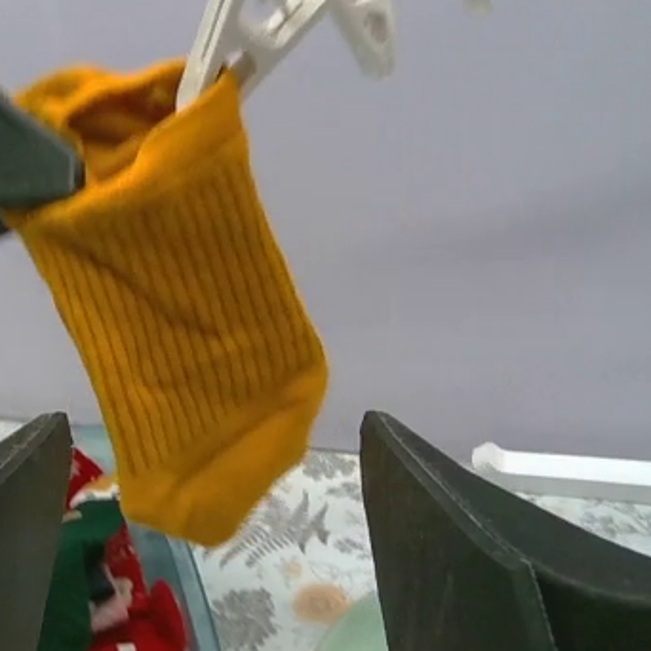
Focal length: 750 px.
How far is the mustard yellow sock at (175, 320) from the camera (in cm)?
20.0
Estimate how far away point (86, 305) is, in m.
0.187
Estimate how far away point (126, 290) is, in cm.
18.6
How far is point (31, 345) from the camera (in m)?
0.841
